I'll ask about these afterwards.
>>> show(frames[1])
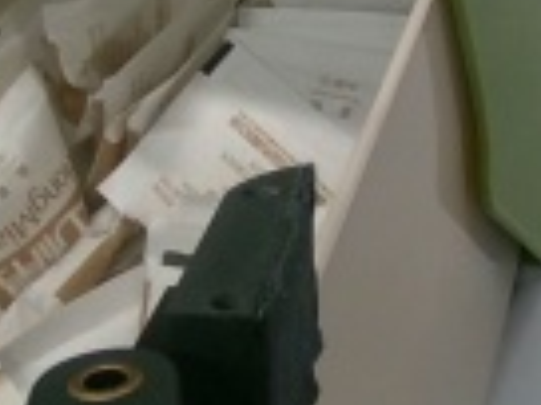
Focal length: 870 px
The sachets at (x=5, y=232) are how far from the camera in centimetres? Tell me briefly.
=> Around 22.1 centimetres.
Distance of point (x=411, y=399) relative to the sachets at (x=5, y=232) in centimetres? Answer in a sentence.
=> It's about 11.3 centimetres.
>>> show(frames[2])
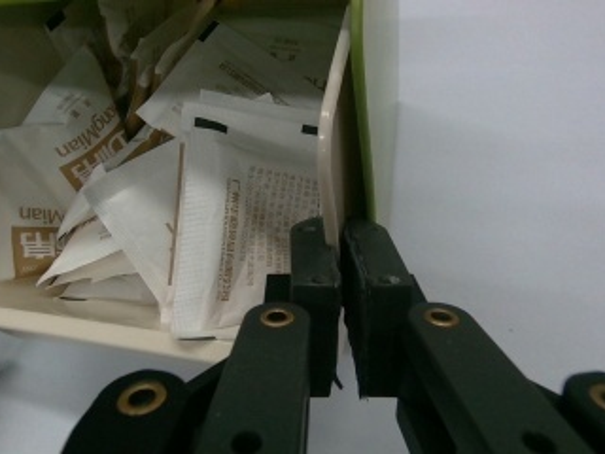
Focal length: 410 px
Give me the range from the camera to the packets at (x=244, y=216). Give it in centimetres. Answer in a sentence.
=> The packets at (x=244, y=216) sit about 10.2 centimetres away.
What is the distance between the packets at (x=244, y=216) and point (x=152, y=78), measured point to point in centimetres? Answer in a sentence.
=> The distance is about 9.9 centimetres.
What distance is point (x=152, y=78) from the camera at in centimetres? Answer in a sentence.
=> The camera is 16.7 centimetres from point (x=152, y=78).
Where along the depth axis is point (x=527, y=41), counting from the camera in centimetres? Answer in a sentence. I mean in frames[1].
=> The camera is 18.8 centimetres from point (x=527, y=41).
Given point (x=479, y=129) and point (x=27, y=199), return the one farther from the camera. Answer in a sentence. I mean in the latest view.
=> Point (x=479, y=129) is further away.
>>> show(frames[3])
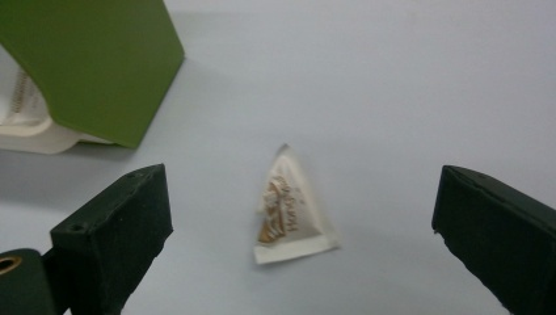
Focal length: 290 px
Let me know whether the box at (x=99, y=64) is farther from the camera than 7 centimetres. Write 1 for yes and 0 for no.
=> 1
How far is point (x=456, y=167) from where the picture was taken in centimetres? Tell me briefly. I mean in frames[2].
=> Looks like 20.2 centimetres.
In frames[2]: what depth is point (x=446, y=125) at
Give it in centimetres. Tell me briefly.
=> Roughly 21.9 centimetres.
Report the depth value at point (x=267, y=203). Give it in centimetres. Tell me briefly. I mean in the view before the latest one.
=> About 10.6 centimetres.
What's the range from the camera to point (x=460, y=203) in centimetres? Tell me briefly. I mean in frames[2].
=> Somewhere near 19.1 centimetres.
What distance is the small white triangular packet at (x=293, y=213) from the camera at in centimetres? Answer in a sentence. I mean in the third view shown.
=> I'd estimate 17.1 centimetres.
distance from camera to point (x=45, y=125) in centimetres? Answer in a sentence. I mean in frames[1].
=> It's 23.0 centimetres away.
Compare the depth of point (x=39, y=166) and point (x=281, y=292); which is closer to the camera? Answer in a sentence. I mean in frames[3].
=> Point (x=281, y=292) is closer to the camera.
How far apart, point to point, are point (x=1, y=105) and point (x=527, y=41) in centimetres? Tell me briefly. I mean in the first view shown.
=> Estimated: 13.1 centimetres.
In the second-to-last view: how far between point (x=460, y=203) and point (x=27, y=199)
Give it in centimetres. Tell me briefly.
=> Around 17.8 centimetres, point to point.
